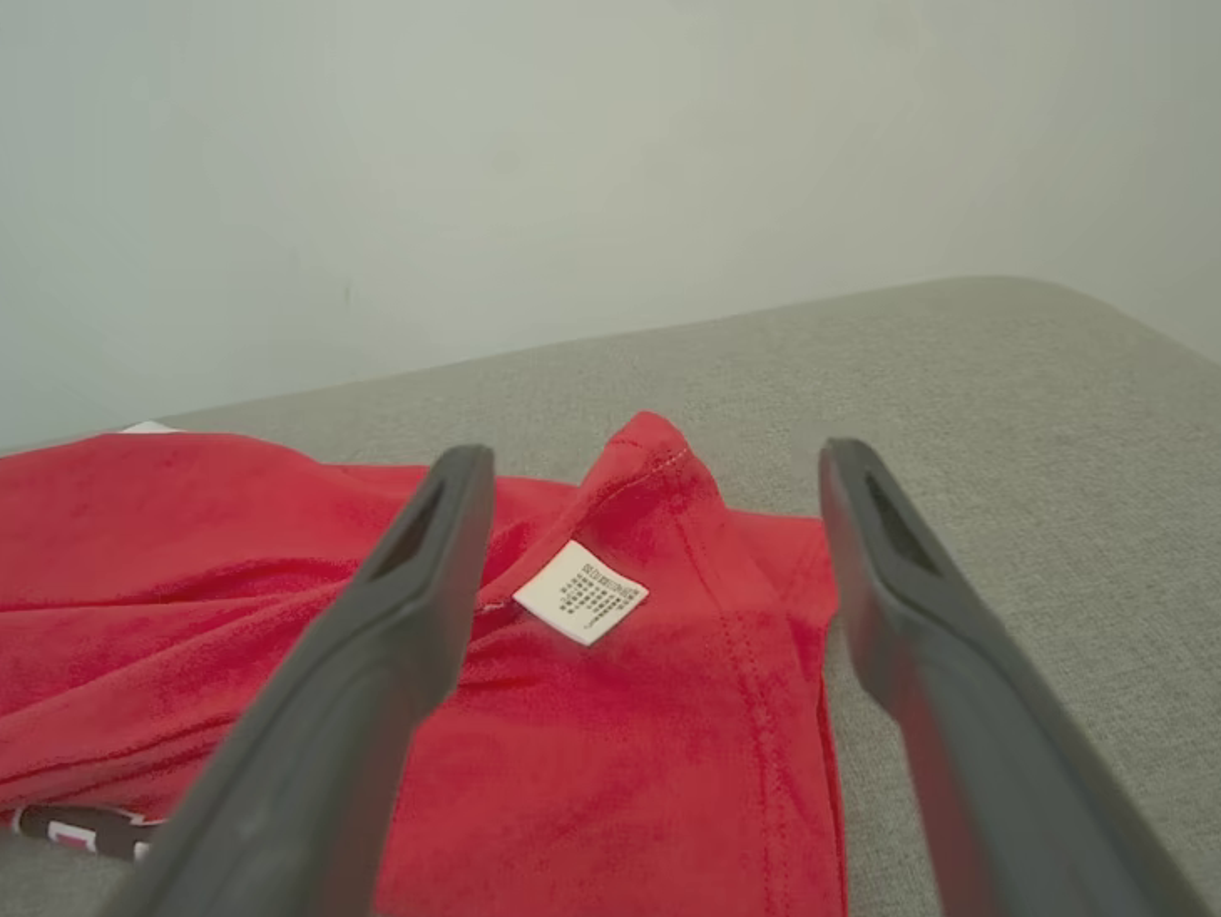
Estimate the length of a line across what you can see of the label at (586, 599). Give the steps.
Actual size ≈ 2.9 cm
Edge pixels: (541, 569), (619, 621)
Size in the image = √((619 - 541)² + (621 - 569)²) = 94 px
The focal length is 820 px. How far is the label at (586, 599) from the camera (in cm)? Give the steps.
Depth = focal length × actual size / size in the image = 820 × 2.9 / 94 = 25.3 cm
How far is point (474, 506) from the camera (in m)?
0.095
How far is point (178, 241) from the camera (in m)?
0.629
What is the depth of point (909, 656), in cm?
7.5
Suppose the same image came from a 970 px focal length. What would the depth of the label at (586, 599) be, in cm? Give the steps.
Depth = focal length × actual size / size in the image = 970 × 2.9 / 94 = 29.9 cm
